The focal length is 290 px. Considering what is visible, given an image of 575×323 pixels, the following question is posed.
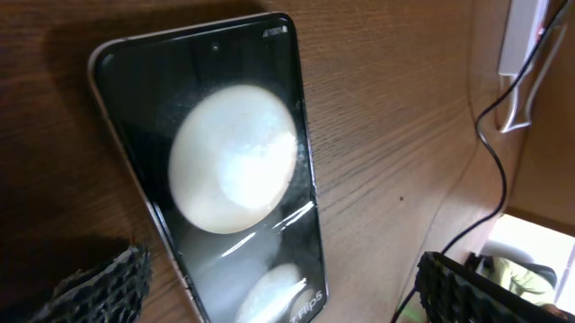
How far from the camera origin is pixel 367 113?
174 millimetres

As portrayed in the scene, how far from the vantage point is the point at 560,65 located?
591 mm

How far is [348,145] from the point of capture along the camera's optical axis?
0.167 metres

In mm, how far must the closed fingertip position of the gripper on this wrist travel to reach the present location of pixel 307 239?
51

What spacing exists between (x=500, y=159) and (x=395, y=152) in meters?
0.434

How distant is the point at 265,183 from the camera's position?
0.372ft

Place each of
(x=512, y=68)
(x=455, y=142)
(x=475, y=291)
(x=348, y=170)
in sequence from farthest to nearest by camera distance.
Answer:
(x=512, y=68), (x=455, y=142), (x=348, y=170), (x=475, y=291)

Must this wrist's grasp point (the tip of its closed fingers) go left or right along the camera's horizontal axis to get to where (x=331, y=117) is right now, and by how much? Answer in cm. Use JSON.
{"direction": "right", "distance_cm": 2.3}

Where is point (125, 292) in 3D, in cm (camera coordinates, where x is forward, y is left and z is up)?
(8.4, 4.7, -3.8)

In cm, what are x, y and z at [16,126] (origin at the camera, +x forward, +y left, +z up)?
(6.8, 6.4, 0.8)

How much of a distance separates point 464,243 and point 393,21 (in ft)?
1.420

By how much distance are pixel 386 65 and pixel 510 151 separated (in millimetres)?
560

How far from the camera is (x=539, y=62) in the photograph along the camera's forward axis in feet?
1.838

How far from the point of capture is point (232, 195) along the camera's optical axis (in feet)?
0.339

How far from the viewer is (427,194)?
283mm

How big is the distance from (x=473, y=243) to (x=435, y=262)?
554 mm

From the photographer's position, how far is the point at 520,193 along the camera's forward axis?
2.421 feet

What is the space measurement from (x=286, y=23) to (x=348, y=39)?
0.054 metres

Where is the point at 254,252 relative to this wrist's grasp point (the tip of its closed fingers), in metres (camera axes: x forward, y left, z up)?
(0.025, 0.013, -0.004)

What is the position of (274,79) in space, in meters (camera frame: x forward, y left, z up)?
(0.104, 0.005, 0.030)

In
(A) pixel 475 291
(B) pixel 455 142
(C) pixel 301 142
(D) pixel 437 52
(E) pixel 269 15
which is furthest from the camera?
(B) pixel 455 142

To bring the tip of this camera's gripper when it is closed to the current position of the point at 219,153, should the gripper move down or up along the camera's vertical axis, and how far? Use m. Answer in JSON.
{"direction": "up", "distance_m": 0.036}

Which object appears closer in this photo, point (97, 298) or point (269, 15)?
point (97, 298)

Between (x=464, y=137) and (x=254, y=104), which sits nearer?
(x=254, y=104)

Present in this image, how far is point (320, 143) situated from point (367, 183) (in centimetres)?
6.3

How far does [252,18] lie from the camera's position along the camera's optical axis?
93 millimetres
